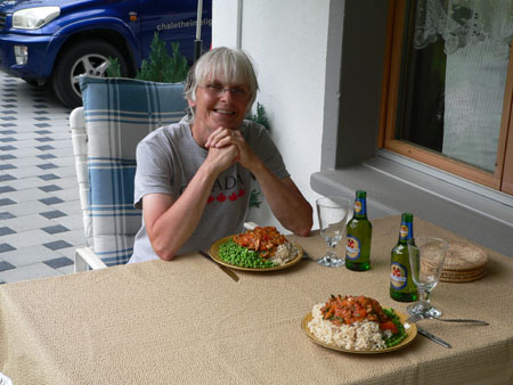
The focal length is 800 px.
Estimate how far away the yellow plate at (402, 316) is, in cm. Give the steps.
Opposite edges: (304, 333), (417, 330)
True span parallel to the image plane ≈ 25.5 cm
Apparent span = √((417 − 304)² + (333 − 330)²) = 113 px
Distance = focal length × true span / apparent span = 800 × 25.5 / 113 = 180.5 cm
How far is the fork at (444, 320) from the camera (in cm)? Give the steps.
Opposite edges: (406, 319), (488, 322)
True span parallel to the image plane ≈ 18.8 cm
Apparent span = √((488 − 406)² + (322 − 319)²) = 82 px
Distance = focal length × true span / apparent span = 800 × 18.8 / 82 = 183.4 cm
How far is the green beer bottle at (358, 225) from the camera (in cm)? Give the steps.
Opposite edges: (359, 190), (357, 271)
True span parallel to the image plane ≈ 21.5 cm
Apparent span = √((359 − 357)² + (271 − 190)²) = 81 px
Distance = focal length × true span / apparent span = 800 × 21.5 / 81 = 212.3 cm
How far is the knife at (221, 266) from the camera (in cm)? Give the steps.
Opposite edges: (201, 251), (239, 280)
True span parallel to the image plane ≈ 12.8 cm
Apparent span = √((239 − 201)² + (280 − 251)²) = 48 px
Distance = focal length × true span / apparent span = 800 × 12.8 / 48 = 213.3 cm
